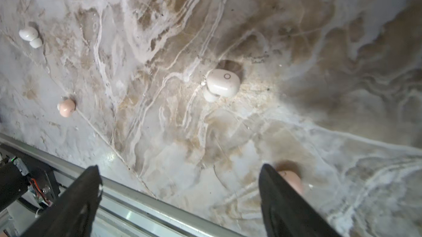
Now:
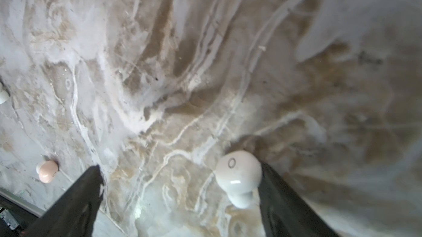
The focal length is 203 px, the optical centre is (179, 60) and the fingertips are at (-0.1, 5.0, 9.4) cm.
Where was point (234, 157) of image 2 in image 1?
[219, 71]
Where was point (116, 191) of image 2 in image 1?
[122, 120]
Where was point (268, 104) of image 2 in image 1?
[234, 26]
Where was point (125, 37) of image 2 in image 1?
out of view
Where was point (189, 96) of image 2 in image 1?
[184, 26]
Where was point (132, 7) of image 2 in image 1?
out of view
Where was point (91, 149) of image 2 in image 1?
[106, 83]
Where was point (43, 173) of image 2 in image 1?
[63, 107]
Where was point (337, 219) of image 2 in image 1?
[276, 111]
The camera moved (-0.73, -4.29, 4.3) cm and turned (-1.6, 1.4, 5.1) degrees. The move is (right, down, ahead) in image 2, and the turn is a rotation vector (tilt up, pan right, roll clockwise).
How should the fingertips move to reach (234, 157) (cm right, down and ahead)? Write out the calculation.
Same point in image 1: (219, 71)
Lens distortion: small
Corrected for the turn = (219, 71) rotated by (1.6, -1.4, -5.1) degrees = (214, 62)
Shift in y = 62 − 157 = -95 px
Pixels from centre = 62 − 60 = 2 px
Depth = (focal length × move down − pixels from centre × move ahead) ÷ shift = (203 × (-4.29) − 2 × 4.3) ÷ (-95) = (-870.87 − 8.6) ÷ (-95) = -879.47 ÷ (-95) = 9.3 cm
Right of the camera ≈ 2.5 cm
Down from the camera ≈ 4.1 cm
Offset = (right, down, depth) − fingertips = (2.5, 4.1, 9.3) − (-0.1, 5.0, 9.4) = (2.6, -0.9, -0.1) cm
Is that point where the fingertips would close? maybe
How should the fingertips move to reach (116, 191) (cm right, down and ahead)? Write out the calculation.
Same point in image 1: (122, 120)
Lens distortion: small
Corrected for the turn = (122, 120) rotated by (1.6, -1.4, -5.1) degrees = (122, 119)
Shift in y = 119 − 191 = -72 px
Pixels from centre = 119 − 60 = 59 px
Depth = (focal length × move down − pixels from centre × move ahead) ÷ shift = (203 × (-4.29) − 59 × 4.3) ÷ (-72) = (-870.87 − 253.7) ÷ (-72) = -1124.57 ÷ (-72) = 15.6 cm
Right of the camera ≈ -4.9 cm
Down from the camera ≈ 9.5 cm
Offset = (right, down, depth) − fingertips = (-4.9, 9.5, 15.6) − (-0.1, 5.0, 9.4) = (-4.8, 4.5, 6.2) cm
Is that point where the fingertips would close? no
